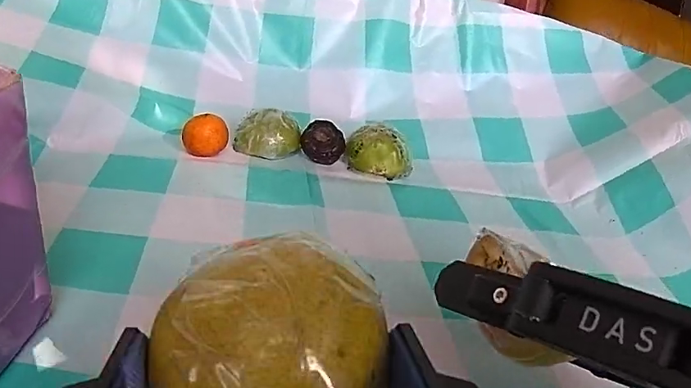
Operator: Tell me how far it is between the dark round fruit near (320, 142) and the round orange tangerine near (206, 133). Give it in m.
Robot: Estimated: 0.096 m.
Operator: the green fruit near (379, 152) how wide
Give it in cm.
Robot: It measures about 5.6 cm.
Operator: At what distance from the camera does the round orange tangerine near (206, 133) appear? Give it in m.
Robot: Roughly 0.402 m from the viewpoint.
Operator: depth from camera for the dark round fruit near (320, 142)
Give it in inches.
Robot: Somewhere near 16.7 in.
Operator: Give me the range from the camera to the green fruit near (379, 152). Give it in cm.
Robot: 41.4 cm, roughly.
